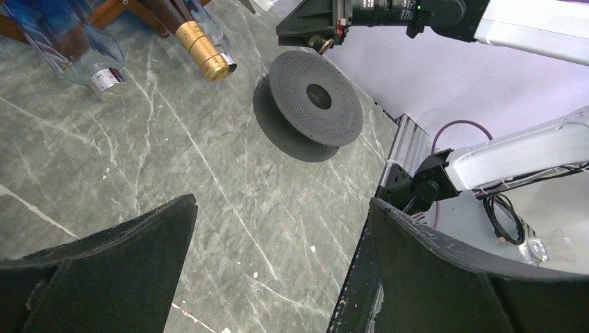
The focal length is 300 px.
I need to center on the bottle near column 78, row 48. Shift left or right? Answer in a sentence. To line up with the bottle near column 78, row 48, the gripper must shift left.
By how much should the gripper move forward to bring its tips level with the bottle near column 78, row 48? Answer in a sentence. The forward offset of the bottle near column 78, row 48 from the gripper's fingertips along the gripper's axis is 22.0 cm.
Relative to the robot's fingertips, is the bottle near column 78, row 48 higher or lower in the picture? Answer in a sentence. The bottle near column 78, row 48 is higher in the picture.
